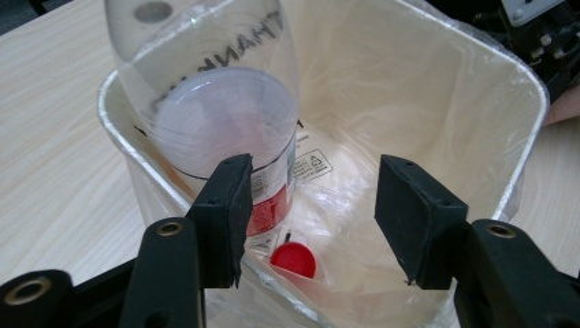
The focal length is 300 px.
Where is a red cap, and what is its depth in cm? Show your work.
Position in the image: (293, 261)
Endpoints: (276, 250), (315, 264)
Apparent size = √((315 - 276)² + (264 - 250)²) = 41 px
Actual size ≈ 3.0 cm
Distance from the camera = focal length × actual size / apparent size = 300 × 3.0 / 41 = 22.0 cm
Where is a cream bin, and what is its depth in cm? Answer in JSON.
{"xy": [527, 103], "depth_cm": 13.9}
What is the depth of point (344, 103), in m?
0.24
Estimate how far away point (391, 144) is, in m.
0.24
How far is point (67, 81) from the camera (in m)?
0.31
